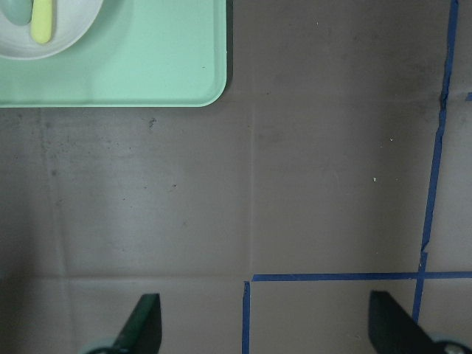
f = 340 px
**Question:** You're looking through the wrist camera. How would you move to aim straight at the round off-white plate at [74, 15]?
Options: 0.19 meters to the left, then 0.21 meters up | 0.19 meters to the left, then 0.21 meters down | 0.19 meters to the right, then 0.21 meters up | 0.19 meters to the right, then 0.21 meters down
**Answer:** 0.19 meters to the left, then 0.21 meters up

**Question:** What is the depth gap between the gripper fingertips and the round off-white plate at [74, 15], along the approach direction only?
Options: 0.08 meters | 0.24 meters | 0.14 meters | 0.41 meters
**Answer:** 0.24 meters

**Question:** Horizontal and vertical move so the jaws point at the light-green tray at [150, 53]?
Options: 0.11 meters to the left, then 0.17 meters up | 0.11 meters to the right, then 0.17 meters down | 0.11 meters to the right, then 0.17 meters up | 0.11 meters to the left, then 0.17 meters down
**Answer:** 0.11 meters to the left, then 0.17 meters up

**Question:** By how much should the gripper move forward to bring its tips level with the light-green tray at [150, 53]?
Options: 0.72 meters | 0.24 meters | 0.42 meters | 1.24 meters
**Answer:** 0.24 meters

